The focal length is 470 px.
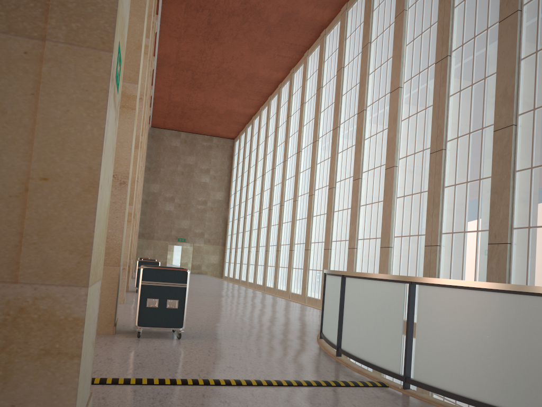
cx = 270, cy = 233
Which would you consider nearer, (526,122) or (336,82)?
(526,122)

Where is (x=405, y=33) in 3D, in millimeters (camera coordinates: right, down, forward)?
(5910, -8824, 20630)

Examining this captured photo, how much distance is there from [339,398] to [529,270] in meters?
8.98

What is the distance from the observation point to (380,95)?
73.4 ft

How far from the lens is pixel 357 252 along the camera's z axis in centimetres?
2314

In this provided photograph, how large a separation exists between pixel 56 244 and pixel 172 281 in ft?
20.8

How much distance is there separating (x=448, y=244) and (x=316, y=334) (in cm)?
657

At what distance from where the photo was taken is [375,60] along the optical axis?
23332 millimetres

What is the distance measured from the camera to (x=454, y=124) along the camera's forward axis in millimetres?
16686

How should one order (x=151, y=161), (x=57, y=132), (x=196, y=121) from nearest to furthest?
(x=57, y=132)
(x=196, y=121)
(x=151, y=161)

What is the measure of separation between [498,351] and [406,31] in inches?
712

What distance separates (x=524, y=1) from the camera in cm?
1402

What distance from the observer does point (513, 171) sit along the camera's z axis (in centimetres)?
1371

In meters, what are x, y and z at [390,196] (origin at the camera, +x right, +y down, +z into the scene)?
(5.17, -1.64, 20.30)

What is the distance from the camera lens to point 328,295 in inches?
433

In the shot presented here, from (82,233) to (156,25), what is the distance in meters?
30.8

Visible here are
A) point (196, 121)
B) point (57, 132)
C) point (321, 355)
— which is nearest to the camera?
point (57, 132)

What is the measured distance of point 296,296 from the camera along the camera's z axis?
102 feet

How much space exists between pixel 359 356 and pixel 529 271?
7.08m

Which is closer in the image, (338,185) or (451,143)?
(451,143)

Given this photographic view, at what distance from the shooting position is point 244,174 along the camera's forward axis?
170ft

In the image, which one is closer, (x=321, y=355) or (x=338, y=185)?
(x=321, y=355)

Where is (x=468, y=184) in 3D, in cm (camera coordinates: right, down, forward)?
(660, -166, 1568)
